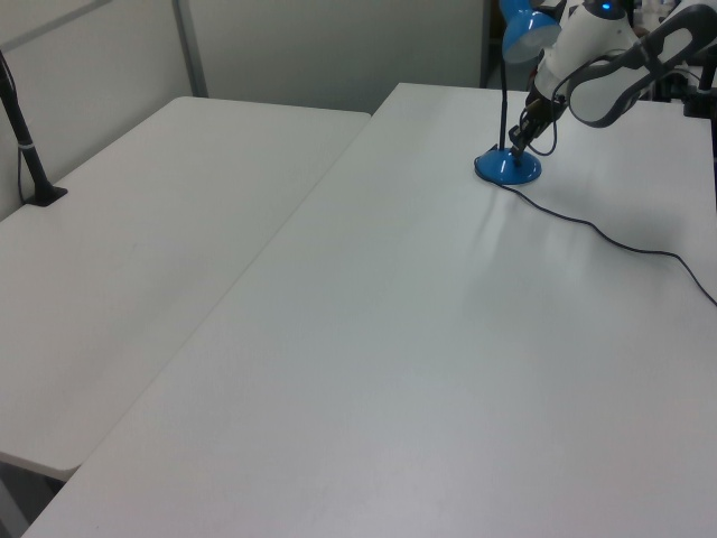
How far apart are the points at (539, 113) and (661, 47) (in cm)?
30.3
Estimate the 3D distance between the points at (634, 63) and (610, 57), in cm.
9.5
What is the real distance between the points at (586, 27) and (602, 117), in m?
0.155
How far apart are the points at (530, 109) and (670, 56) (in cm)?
32.1
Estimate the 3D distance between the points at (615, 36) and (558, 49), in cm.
9.8
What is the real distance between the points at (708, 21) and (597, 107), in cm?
19.3
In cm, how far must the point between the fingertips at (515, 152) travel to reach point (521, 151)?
1.8
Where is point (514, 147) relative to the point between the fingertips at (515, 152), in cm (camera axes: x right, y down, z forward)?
-0.8, -0.7, -2.6
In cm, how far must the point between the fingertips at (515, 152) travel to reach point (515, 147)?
2.9
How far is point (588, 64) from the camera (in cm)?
116.2
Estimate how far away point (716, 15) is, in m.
0.943
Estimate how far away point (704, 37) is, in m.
0.956
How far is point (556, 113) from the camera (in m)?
1.269
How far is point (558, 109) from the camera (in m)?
1.259
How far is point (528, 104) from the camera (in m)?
1.288
